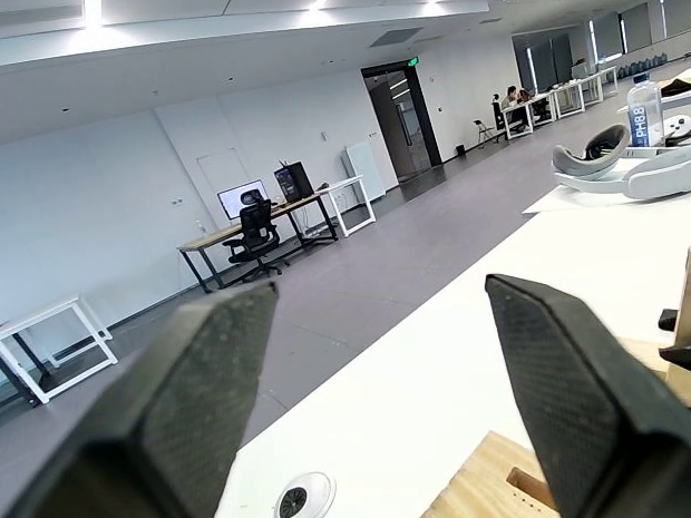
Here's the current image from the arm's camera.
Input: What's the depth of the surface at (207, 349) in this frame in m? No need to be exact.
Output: 0.07 m from the camera.
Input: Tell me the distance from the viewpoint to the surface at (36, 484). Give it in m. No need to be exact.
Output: It's about 0.04 m away.
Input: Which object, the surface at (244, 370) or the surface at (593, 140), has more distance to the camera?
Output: The surface at (593, 140) lies farther out.
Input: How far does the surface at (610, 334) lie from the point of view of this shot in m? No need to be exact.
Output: About 0.06 m from the camera.
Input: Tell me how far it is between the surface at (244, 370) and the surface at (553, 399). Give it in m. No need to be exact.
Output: 0.07 m
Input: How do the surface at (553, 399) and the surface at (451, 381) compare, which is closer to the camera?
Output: The surface at (553, 399), by the look of it.
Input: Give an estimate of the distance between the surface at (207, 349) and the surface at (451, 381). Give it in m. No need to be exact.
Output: Somewhere around 0.37 m.
